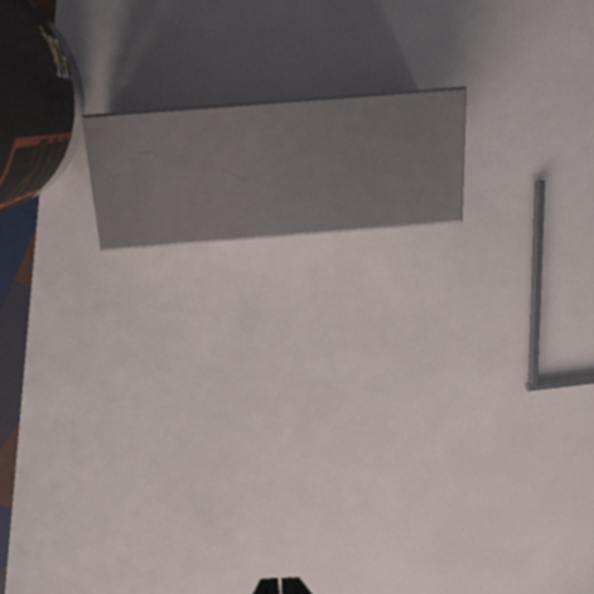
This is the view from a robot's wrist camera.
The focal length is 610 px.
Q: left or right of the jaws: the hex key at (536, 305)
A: right
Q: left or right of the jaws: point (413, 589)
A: right
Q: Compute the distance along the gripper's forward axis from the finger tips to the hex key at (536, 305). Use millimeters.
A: 91
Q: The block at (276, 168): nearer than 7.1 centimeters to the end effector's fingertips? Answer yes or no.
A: no
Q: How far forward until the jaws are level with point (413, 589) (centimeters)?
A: 9.2
